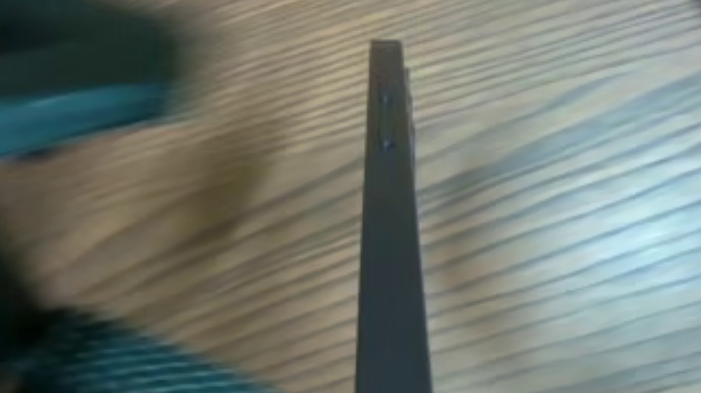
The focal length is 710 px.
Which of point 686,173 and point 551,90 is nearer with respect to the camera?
point 686,173

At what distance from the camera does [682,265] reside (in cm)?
23.9

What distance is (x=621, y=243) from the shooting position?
0.816 feet

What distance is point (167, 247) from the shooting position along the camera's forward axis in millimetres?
318

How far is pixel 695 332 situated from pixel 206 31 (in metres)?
0.24

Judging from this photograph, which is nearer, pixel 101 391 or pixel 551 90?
pixel 101 391

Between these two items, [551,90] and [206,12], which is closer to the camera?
[551,90]

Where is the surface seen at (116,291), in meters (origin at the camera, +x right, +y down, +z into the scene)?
(-0.102, 0.043, 0.321)

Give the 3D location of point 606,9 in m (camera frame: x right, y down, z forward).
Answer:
(0.099, -0.072, 0.272)

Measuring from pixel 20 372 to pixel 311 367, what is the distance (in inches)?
4.85

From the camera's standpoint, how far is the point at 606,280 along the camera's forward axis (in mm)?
248

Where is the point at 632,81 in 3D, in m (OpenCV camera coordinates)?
(0.106, -0.043, 0.262)

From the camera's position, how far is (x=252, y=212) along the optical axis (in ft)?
1.00

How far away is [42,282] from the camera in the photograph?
0.34 meters

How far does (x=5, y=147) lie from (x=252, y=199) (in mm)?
220

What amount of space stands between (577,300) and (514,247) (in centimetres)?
3.1

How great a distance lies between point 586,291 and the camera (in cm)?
24.9

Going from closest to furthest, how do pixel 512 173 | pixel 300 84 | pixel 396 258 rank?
pixel 396 258
pixel 512 173
pixel 300 84

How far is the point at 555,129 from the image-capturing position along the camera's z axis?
0.879ft

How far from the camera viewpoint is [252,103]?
12.59 inches

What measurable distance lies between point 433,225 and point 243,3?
139 millimetres

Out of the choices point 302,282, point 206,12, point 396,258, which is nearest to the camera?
point 396,258
